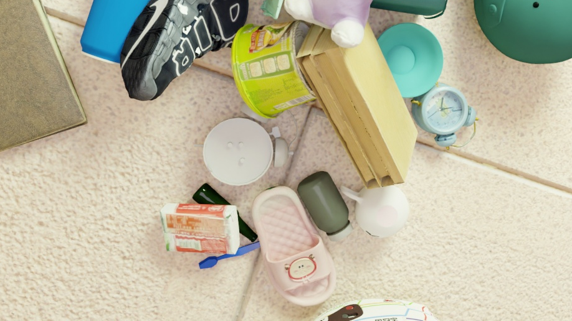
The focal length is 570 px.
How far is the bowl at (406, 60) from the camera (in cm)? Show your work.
Edges: (395, 24), (426, 92)
Real span across the view ≈ 12.4 cm
Span in the image = √((426 - 395)² + (92 - 24)²) = 75 px
Distance = focal length × real span / span in the image = 570 × 12.4 / 75 = 94.2 cm
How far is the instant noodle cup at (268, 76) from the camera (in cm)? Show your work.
Edges: (273, 24), (273, 117)
Real span across the view ≈ 13.9 cm
Span in the image = 117 - 24 = 93 px
Distance = focal length × real span / span in the image = 570 × 13.9 / 93 = 85.2 cm
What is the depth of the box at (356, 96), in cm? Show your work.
Edges: (318, 26), (398, 184)
Real span across the view ≈ 26.5 cm
Span in the image = √((398 - 318)² + (184 - 26)²) = 177 px
Distance = focal length × real span / span in the image = 570 × 26.5 / 177 = 85.3 cm
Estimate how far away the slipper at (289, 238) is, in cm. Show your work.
Edges: (261, 192), (319, 303)
Real span across the view ≈ 20.4 cm
Span in the image = √((319 - 261)² + (303 - 192)²) = 125 px
Distance = focal length × real span / span in the image = 570 × 20.4 / 125 = 93.0 cm
